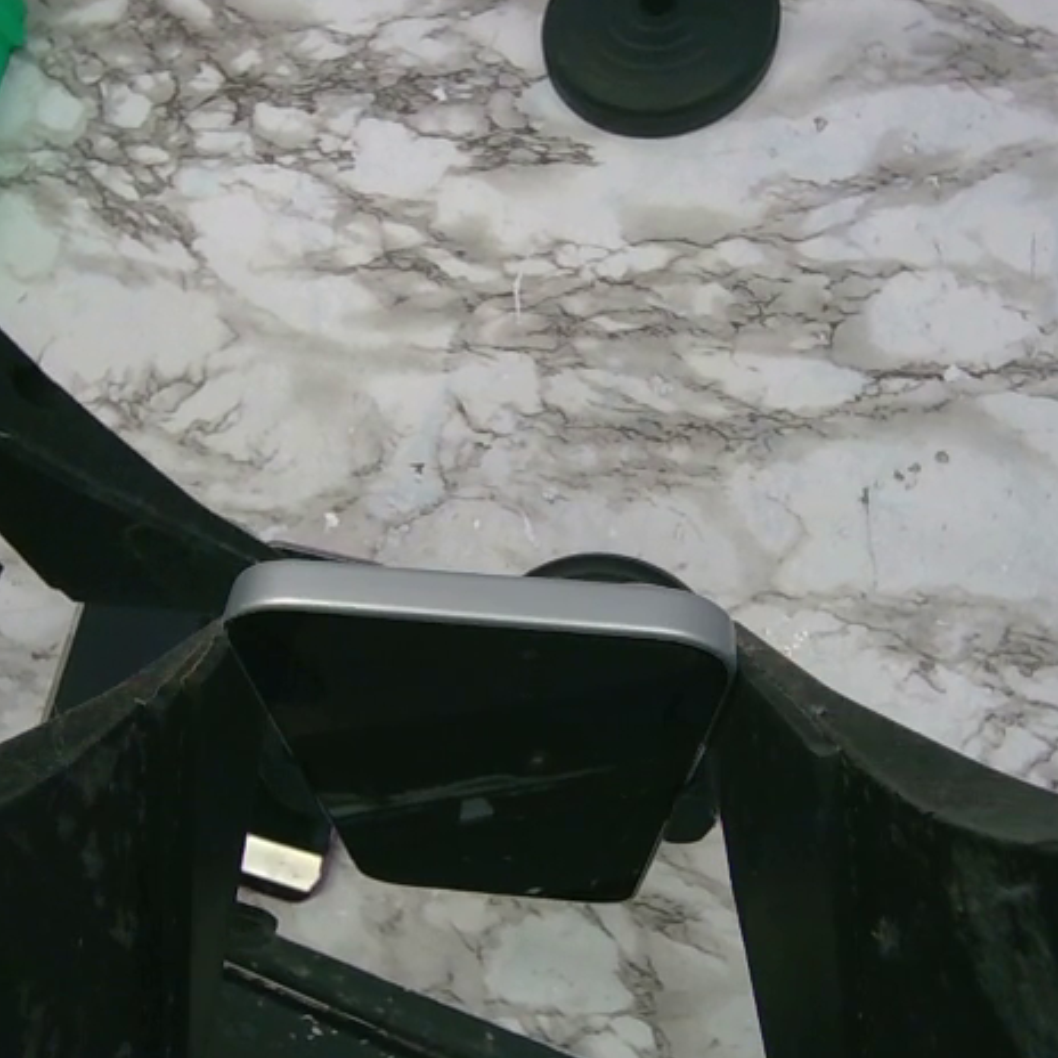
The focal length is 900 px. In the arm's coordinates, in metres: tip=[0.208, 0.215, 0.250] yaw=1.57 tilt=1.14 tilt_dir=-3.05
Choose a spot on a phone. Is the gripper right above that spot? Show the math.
Phone: at (498, 733)
Where the gripper would land: (482, 645)
Error right in the image ≈ 0.004 m
Error up in the image ≈ -0.014 m
Image right, in the arm's axes = (cos(yaw), sin(yaw)) = (cos(1.57), sin(1.57)) = (0.001, 1.000)
Image up, in the arm's axes = (-sin(yaw), cos(yaw)) = (-1.000, 0.001)
Move = error right × image right + error up × image up = 0.004 × (0.001, 1.000) + (-0.014) × (-1.000, 0.001) = (0.014, 0.004) m
Goal = tip + move = (0.208, 0.215) + (0.014, 0.004) = (0.222, 0.219) m
Distance to move = √(0.014² + 0.004²) = 0.015 m
Lined up (within 0.02 m)? 0.015 < 0.02, so yes
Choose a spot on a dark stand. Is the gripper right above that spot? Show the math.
Dark stand: at (655, 55)
Where the gripper would land: (482, 645)
Error right in the image ≈ 0.034 m
Error up in the image ≈ 0.298 m
Image right, in the arm's axes = (cos(yaw), sin(yaw)) = (cos(1.57), sin(1.57)) = (0.001, 1.000)
Image up, in the arm's axes = (-sin(yaw), cos(yaw)) = (-1.000, 0.001)
Move = error right × image right + error up × image up = 0.034 × (0.001, 1.000) + 0.298 × (-1.000, 0.001) = (-0.298, 0.034) m
Goal = tip + move = (0.208, 0.215) + (-0.298, 0.034) = (-0.090, 0.249) m
Distance to move = √((-0.298)² + 0.034²) = 0.300 m
Lined up (within 0.02 m)? 0.300 ≥ 0.02, so no
